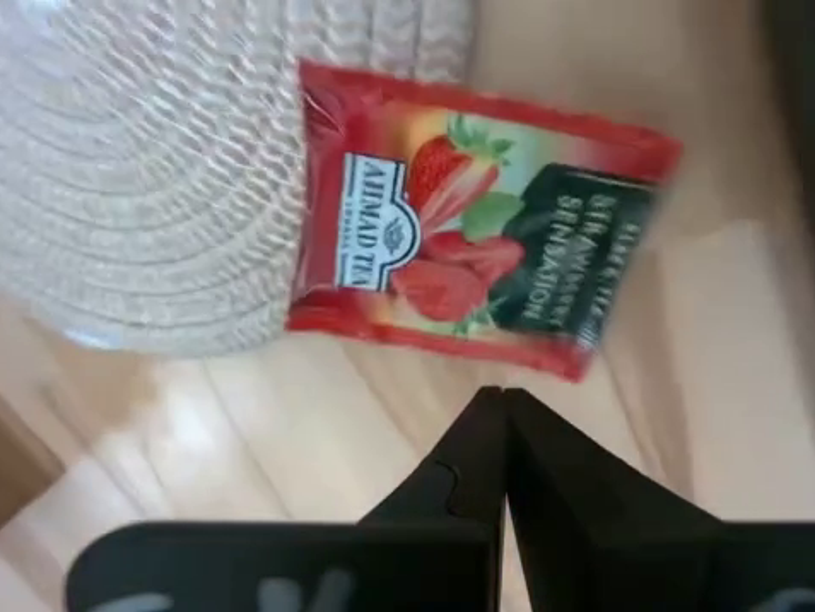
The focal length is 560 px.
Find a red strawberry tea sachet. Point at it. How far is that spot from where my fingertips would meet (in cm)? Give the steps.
Where the fingertips would meet: pixel (504, 406), depth ≈ 10.9 cm
Red strawberry tea sachet: pixel (484, 195), depth ≈ 11.3 cm
Ahead = object depth − fingertip depth = 11.3 − 10.9 = 0.4 cm
Right of the fingertips ≈ -0.4 cm
Down from the fingertips ≈ -4.2 cm
Straight-line distance = √(ahead² + right² + down²) = √(0.4² + (-0.4)² + (-4.2)²) = 4.2 cm
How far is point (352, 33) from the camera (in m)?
0.11
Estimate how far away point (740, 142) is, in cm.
10.8
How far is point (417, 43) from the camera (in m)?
0.11
